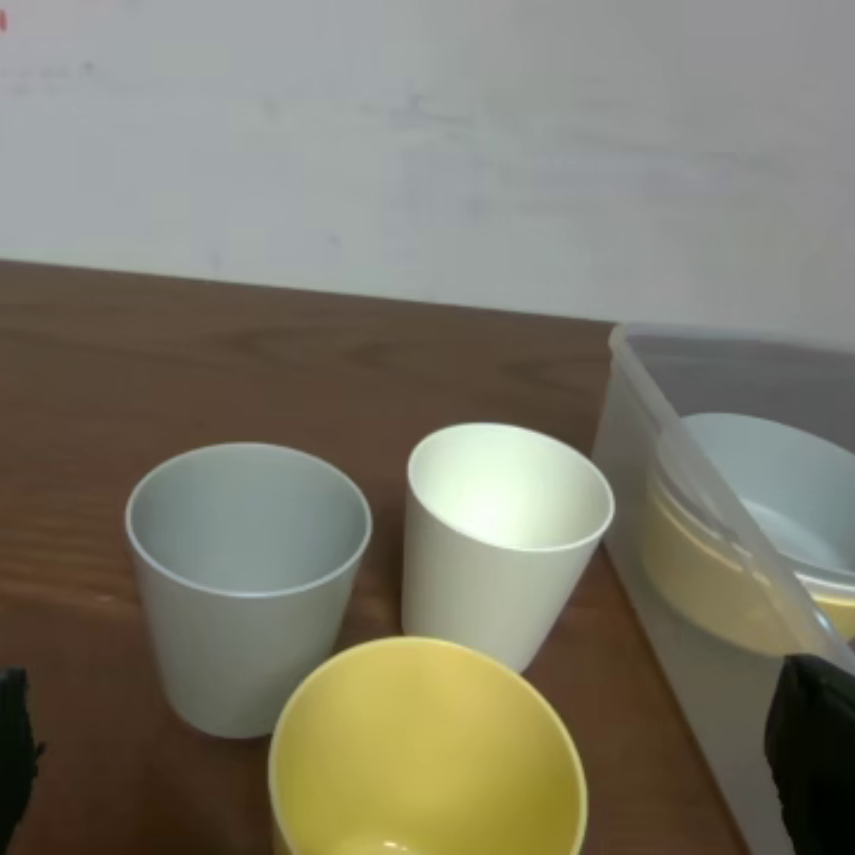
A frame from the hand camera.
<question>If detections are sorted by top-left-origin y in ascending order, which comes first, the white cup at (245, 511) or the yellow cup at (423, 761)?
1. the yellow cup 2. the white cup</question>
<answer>2. the white cup</answer>
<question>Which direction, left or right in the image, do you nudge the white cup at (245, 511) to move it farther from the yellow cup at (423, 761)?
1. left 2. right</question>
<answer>1. left</answer>
